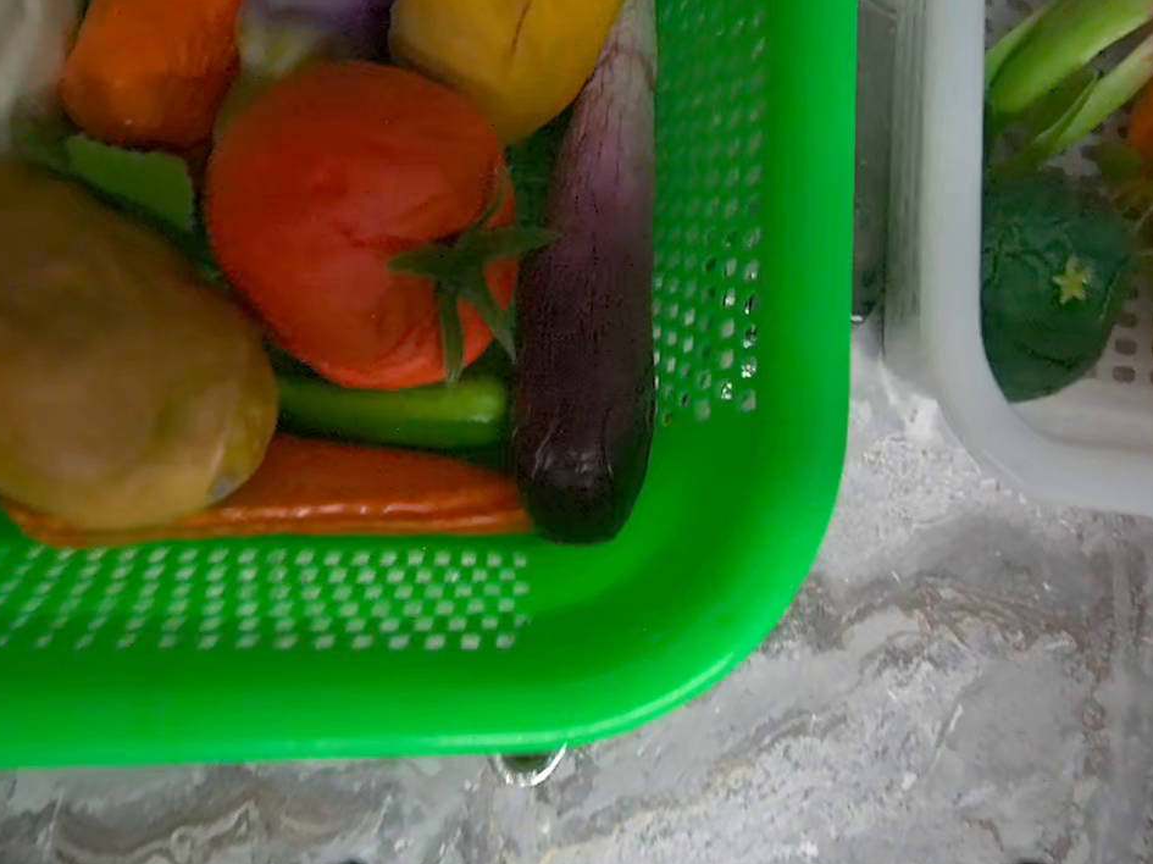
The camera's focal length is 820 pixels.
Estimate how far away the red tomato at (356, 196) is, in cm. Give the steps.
True size ≈ 6.7 cm
Edge pixels: (291, 355), (408, 71)
Apparent size = √((408 - 291)² + (355 - 71)²) = 307 px
Depth = focal length · true size / apparent size = 820 · 6.7 / 307 = 17.9 cm
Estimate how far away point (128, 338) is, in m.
0.163
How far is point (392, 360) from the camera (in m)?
0.198
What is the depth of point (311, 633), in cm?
16.8
